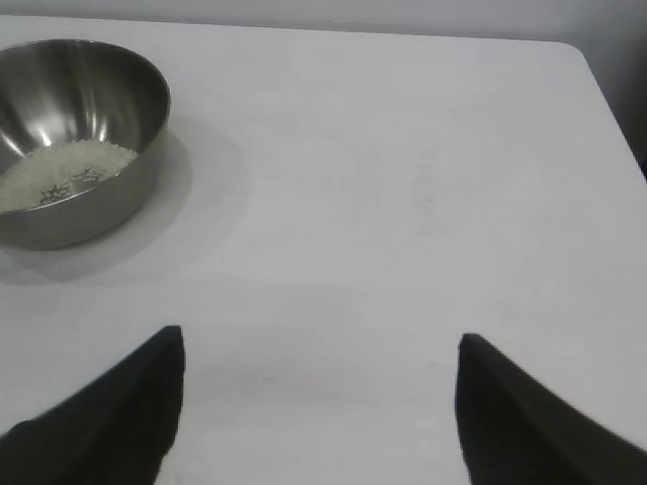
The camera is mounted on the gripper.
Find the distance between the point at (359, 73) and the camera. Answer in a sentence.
Relative to the camera, the point at (359, 73) sits at a depth of 61 cm.
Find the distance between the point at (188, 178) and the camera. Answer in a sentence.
Relative to the camera, the point at (188, 178) sits at a depth of 49 cm.
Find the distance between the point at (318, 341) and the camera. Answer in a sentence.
Relative to the camera, the point at (318, 341) sits at a depth of 37 cm.
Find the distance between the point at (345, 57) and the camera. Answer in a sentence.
Relative to the camera, the point at (345, 57) sits at a depth of 63 cm.
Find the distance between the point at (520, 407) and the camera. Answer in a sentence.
Relative to the camera, the point at (520, 407) sits at a depth of 9 cm.
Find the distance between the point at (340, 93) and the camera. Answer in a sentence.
Relative to the camera, the point at (340, 93) sits at a depth of 58 cm.
